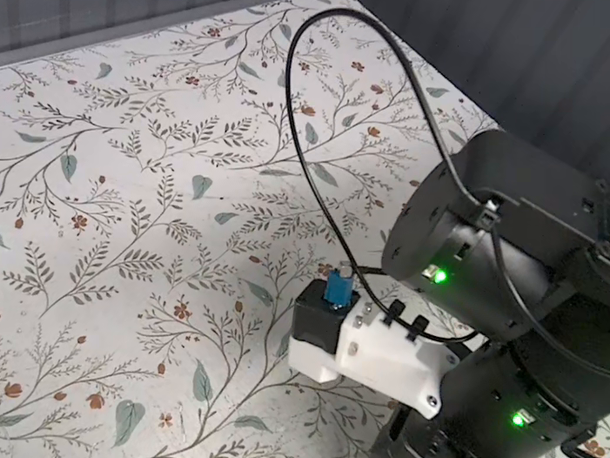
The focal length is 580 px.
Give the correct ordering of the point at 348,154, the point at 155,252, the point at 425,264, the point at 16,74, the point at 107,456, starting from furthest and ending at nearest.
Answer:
the point at 348,154 → the point at 16,74 → the point at 155,252 → the point at 107,456 → the point at 425,264

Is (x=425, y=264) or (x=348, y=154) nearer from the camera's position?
(x=425, y=264)

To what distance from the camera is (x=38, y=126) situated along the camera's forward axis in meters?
0.52

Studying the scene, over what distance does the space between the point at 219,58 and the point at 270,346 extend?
0.34m

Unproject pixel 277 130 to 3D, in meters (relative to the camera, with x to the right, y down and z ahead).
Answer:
(-0.034, -0.091, 0.621)

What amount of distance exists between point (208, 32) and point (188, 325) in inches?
14.81

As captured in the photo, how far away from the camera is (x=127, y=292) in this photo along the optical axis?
0.44 m

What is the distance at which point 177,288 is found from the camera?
1.502 ft

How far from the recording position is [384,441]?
33.4 centimetres

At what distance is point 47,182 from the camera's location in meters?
0.48

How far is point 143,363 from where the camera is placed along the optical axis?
406 millimetres

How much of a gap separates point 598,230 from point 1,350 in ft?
1.17

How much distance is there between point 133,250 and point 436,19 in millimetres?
547

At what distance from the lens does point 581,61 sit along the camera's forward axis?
0.73 metres

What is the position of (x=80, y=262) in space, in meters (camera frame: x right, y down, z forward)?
(-0.180, 0.026, 0.442)

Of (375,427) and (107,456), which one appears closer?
(107,456)

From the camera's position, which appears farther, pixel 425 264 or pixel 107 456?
pixel 107 456

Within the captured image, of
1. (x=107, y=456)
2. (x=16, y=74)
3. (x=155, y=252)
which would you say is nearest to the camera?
(x=107, y=456)

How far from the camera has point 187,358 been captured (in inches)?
16.60

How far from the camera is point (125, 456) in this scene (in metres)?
0.36

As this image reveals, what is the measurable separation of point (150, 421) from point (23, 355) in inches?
3.94

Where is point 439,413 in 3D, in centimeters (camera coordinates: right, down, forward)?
(6.9, 9.3, 31.8)

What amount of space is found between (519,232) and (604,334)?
0.184 feet
